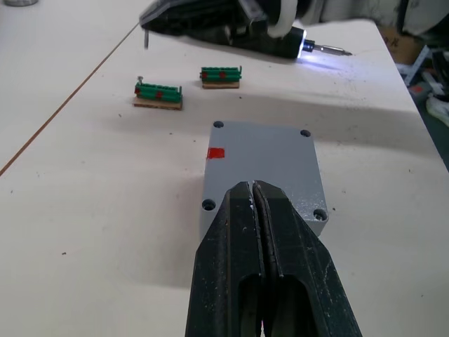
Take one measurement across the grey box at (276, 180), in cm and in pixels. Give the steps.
Physical span ≈ 7.1 cm
Edges: (203, 180), (320, 180)
Span in the image = 320 − 203 = 117 px
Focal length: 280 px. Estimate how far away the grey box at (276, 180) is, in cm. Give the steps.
Depth = focal length × physical span / span in the image = 280 × 7.1 / 117 = 17.0 cm
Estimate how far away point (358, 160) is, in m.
0.263
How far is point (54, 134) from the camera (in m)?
0.249
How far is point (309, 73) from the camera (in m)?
0.363
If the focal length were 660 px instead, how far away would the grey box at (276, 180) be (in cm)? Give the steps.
Depth = focal length × physical span / span in the image = 660 × 7.1 / 117 = 40.1 cm
